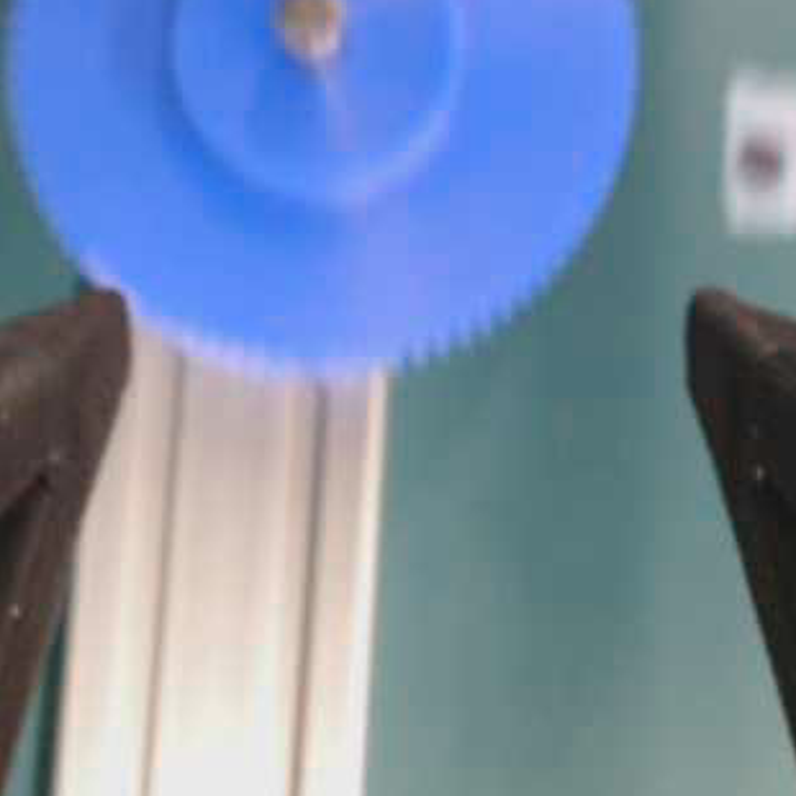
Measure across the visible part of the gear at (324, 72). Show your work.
Real size ≈ 12.0 cm
Opposite edges: (12, 81), (635, 65)
Apparent size = √((635 − 12)² + (81 − 65)²) = 623 px
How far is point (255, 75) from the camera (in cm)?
30.3
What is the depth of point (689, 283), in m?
0.36
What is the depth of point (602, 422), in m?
0.36
